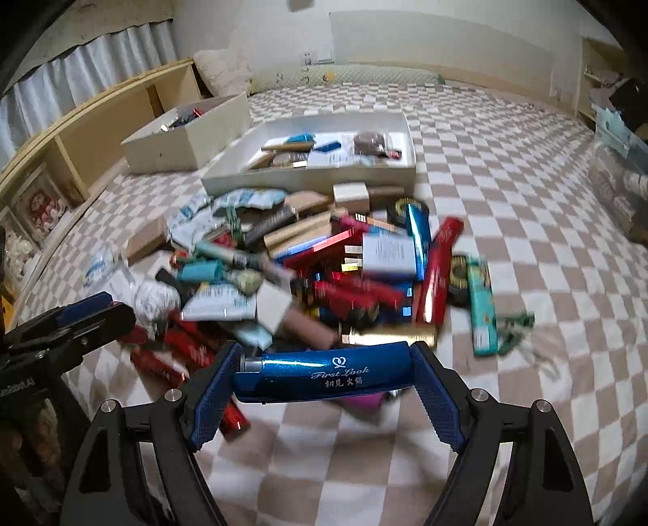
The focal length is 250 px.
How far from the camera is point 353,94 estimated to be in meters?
0.718

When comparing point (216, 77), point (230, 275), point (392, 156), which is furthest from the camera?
point (216, 77)

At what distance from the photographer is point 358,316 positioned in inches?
6.58

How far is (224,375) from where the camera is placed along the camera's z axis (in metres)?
0.088

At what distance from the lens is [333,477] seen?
0.398 ft

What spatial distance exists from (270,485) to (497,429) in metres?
0.143

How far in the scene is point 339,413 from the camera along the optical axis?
0.499 ft

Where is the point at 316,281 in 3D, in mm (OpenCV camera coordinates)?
(-9, 3, 211)

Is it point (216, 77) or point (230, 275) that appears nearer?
point (230, 275)

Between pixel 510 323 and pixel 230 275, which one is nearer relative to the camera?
pixel 510 323

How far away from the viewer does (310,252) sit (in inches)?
8.60

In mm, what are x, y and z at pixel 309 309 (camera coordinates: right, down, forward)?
(-13, 24, 192)

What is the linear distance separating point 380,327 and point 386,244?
0.074 metres

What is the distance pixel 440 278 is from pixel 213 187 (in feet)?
1.091

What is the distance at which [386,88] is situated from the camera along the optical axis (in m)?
0.765

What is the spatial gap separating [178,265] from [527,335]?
370mm

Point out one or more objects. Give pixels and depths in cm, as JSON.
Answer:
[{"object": "glossy blue tube", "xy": [324, 378], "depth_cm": 9.9}]

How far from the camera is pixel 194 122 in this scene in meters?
0.407
